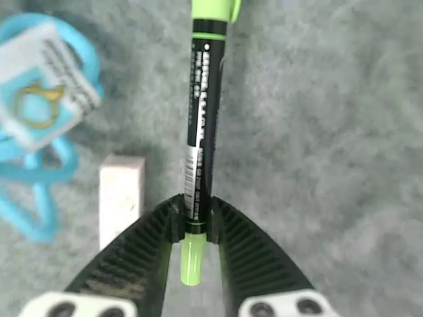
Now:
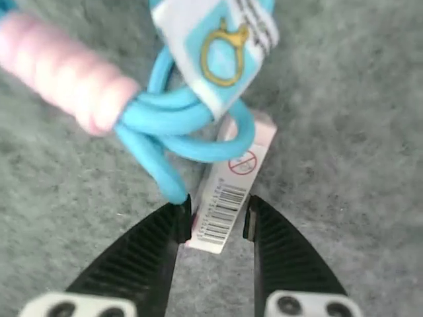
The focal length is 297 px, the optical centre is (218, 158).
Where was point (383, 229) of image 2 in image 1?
[288, 242]
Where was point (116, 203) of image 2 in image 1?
[42, 259]
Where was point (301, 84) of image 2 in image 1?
[171, 129]
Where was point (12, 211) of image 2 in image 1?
out of view
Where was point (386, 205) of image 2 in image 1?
[282, 219]
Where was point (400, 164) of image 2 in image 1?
[279, 181]
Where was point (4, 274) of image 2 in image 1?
out of view
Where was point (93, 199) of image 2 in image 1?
[22, 259]
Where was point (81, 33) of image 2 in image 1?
out of view
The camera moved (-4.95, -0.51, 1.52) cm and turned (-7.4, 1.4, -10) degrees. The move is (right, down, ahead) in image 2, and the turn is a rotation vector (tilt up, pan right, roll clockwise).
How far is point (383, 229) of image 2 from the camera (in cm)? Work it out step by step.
Same point in image 1: (288, 242)
Lens distortion: small
Corrected for the turn = (288, 242) rotated by (7.4, -1.4, 10) degrees = (267, 211)
Shift in x = 267 - 383 = -116 px
Pixels from centre = 267 - 218 = 49 px
Depth = (focal length * move right - pixels from centre * move ahead) / shift = (297 * (-4.95) - 49 * 1.52) / (-116) = (-1470.15 - 74.48) / (-116) = -1544.63 / (-116) = 13.3 cm
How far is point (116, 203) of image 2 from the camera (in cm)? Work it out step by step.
Same point in image 1: (42, 259)
Lens distortion: small
Corrected for the turn = (42, 259) rotated by (7.4, -1.4, 10) degrees = (26, 187)
Shift in x = 26 - 116 = -90 px
Pixels from centre = 26 - 218 = -192 px
Depth = (focal length * move right - pixels from centre * move ahead) / shift = (297 * (-4.95) - (-192) * 1.52) / (-90) = (-1470.15 - (-291.84)) / (-90) = -1178.31 / (-90) = 13.1 cm
